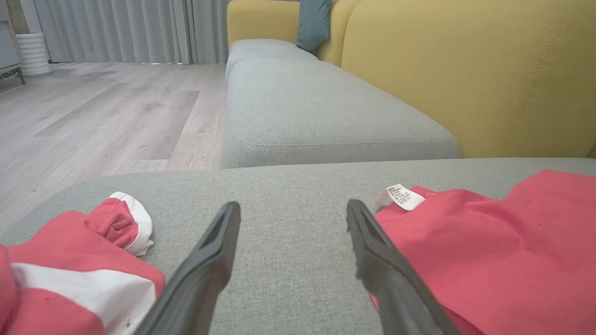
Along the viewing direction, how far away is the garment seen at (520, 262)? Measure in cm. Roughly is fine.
20 cm
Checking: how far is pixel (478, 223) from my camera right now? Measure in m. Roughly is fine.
0.23 m
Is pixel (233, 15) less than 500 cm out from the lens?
yes
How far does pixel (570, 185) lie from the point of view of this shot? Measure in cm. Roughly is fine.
26 cm
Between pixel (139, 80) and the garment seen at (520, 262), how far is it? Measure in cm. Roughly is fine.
291 cm
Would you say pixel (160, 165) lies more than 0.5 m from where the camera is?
yes
